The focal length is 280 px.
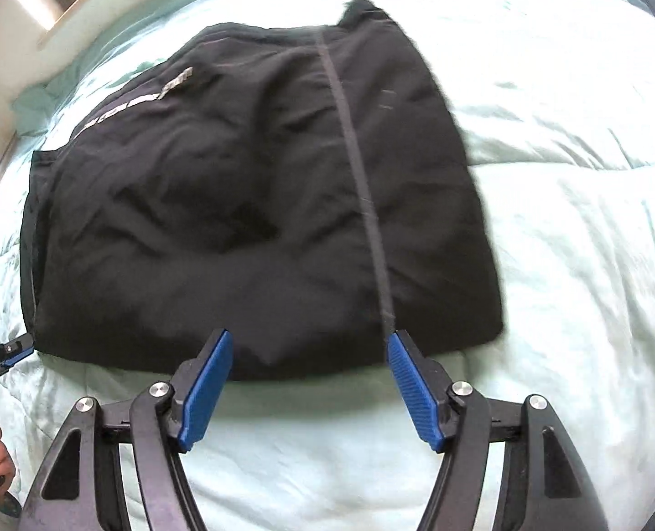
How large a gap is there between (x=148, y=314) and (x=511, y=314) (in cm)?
25.2

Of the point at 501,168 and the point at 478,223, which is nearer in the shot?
the point at 478,223

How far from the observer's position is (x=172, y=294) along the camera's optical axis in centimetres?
16.2

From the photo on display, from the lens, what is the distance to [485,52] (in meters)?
0.227

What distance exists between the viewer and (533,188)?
0.190 meters

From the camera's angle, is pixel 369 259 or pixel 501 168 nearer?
pixel 369 259

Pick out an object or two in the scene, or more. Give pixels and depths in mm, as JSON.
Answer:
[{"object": "grey seam strip", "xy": [354, 149], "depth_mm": 168}]

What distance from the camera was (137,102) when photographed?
0.638 ft

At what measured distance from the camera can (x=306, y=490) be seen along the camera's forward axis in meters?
0.148

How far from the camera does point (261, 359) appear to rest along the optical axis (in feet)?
0.505

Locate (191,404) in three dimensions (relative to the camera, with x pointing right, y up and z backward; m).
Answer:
(-0.037, -0.039, -0.064)

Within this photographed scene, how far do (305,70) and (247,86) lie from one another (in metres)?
0.048

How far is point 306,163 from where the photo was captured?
17.3 centimetres

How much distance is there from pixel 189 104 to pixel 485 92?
11.31 inches

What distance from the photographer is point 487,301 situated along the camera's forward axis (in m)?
0.157

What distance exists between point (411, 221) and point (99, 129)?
0.307 meters

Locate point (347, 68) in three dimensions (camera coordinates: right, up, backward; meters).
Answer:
(0.018, 0.154, -0.181)
